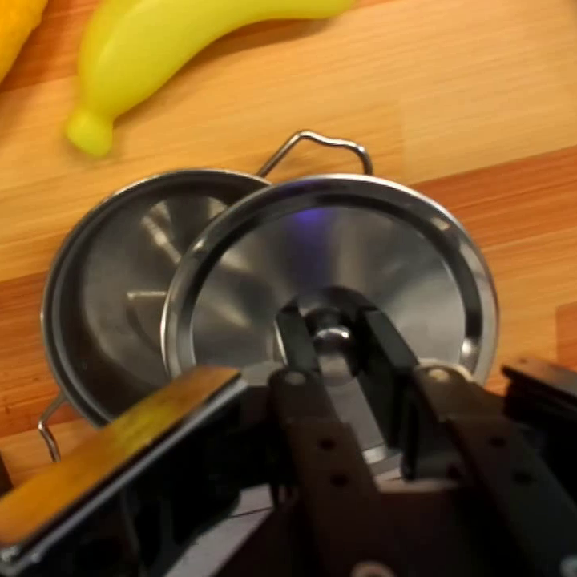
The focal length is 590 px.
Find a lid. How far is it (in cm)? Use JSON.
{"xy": [338, 239], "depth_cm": 17.2}
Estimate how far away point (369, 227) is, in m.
0.172
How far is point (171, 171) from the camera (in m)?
0.181
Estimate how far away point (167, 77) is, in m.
0.175
